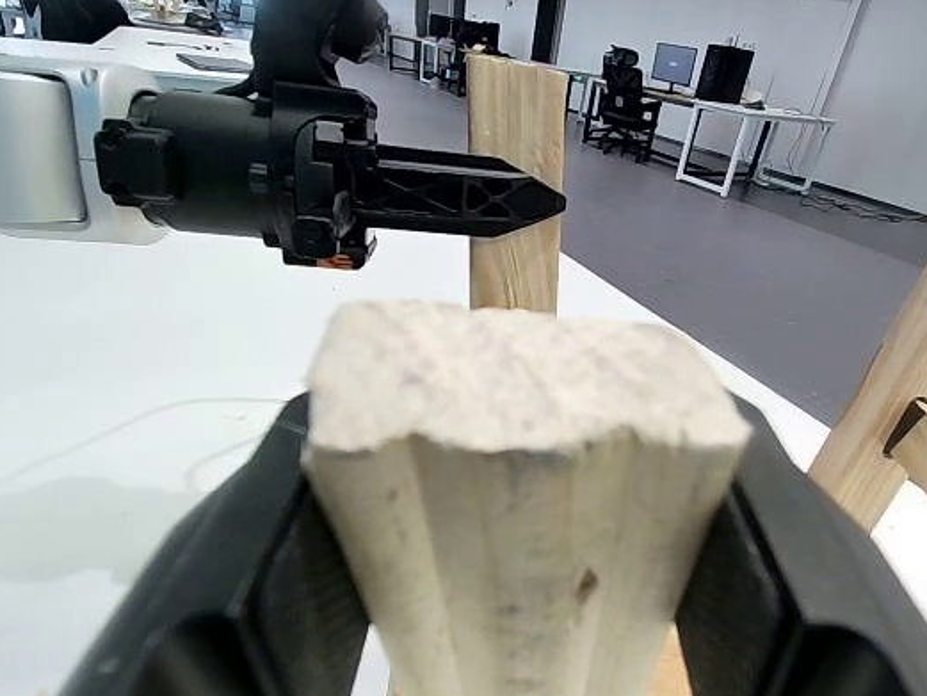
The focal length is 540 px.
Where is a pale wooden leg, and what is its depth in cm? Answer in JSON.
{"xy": [522, 470], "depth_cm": 5.8}
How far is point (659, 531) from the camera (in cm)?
6.5
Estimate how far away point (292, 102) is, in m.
0.175
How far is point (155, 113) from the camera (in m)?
0.173
